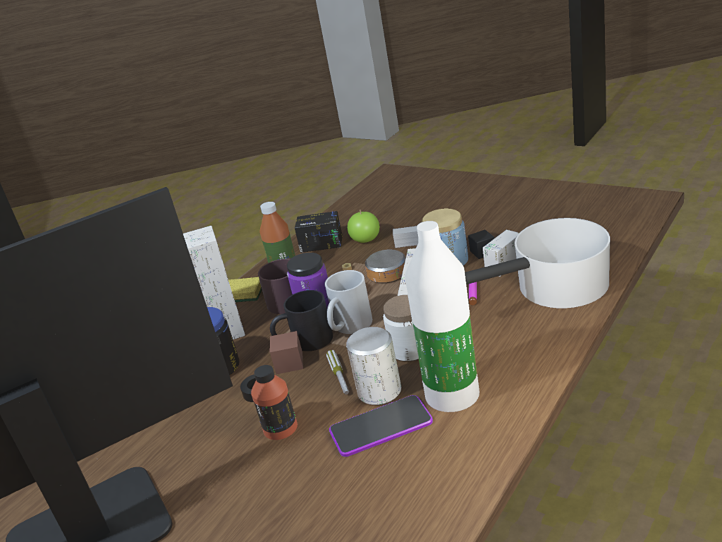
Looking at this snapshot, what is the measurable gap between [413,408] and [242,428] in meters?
0.285

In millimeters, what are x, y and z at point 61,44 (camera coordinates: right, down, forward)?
(-1606, -1213, 4220)

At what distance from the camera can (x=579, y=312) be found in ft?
4.624

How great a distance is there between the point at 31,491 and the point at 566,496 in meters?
1.380

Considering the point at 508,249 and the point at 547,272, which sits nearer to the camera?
the point at 547,272

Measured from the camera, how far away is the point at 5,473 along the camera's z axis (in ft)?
3.439

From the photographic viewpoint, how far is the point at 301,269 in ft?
4.816

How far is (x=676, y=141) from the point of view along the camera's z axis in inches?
150.70

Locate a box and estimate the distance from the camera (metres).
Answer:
(500,248), 1.533 metres

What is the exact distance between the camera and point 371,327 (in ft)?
4.222

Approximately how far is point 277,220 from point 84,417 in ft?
2.128

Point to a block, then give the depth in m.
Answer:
(405,236), 1.715 m

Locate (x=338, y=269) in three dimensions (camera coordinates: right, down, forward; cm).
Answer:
(-4.8, -0.4, 169.3)

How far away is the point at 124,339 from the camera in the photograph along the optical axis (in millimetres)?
1065

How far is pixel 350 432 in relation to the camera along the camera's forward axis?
4.036 feet

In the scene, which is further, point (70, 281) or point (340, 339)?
point (340, 339)

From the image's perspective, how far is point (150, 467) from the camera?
125.5cm

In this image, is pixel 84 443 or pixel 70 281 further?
pixel 84 443

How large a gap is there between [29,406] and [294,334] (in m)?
0.517
